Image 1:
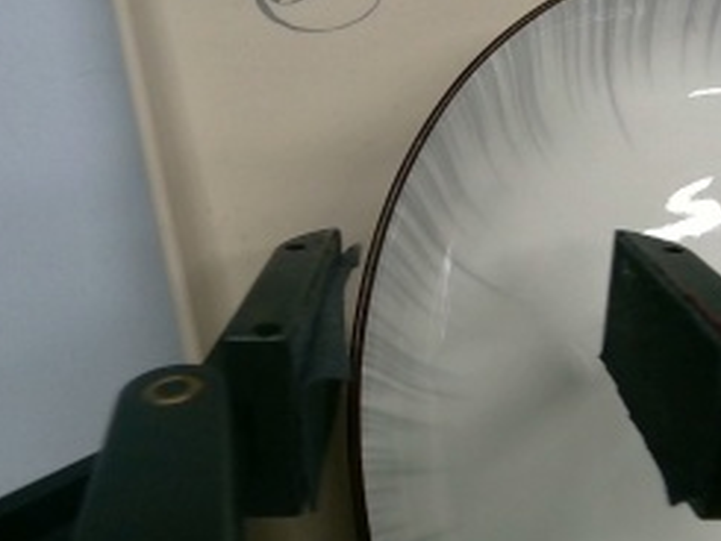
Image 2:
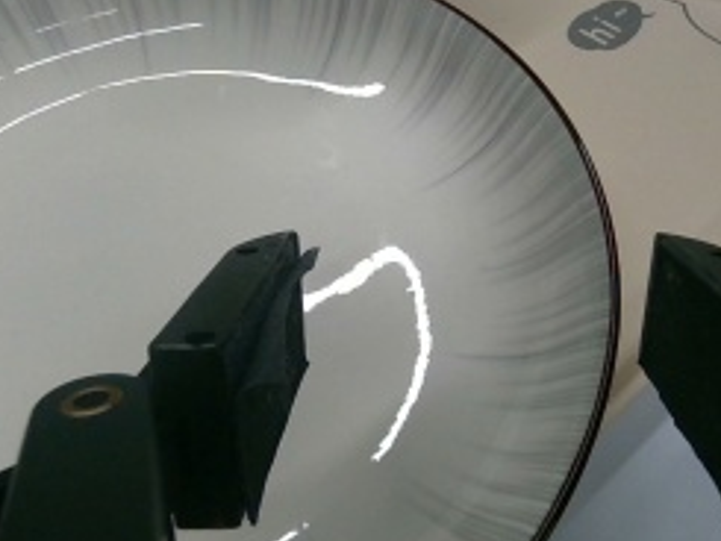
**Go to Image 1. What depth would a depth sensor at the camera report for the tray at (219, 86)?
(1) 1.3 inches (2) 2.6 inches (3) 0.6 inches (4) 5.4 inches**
(4) 5.4 inches

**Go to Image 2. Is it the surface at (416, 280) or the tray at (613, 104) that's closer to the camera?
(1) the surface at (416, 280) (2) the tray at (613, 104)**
(1) the surface at (416, 280)

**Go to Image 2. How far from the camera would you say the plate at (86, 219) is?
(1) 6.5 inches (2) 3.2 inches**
(1) 6.5 inches

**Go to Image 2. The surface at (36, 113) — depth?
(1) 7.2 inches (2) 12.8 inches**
(1) 7.2 inches

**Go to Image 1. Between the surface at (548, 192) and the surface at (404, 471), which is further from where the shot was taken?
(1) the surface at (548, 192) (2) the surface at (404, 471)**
(1) the surface at (548, 192)

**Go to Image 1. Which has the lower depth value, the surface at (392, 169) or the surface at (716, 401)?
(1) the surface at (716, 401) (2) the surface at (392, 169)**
(1) the surface at (716, 401)

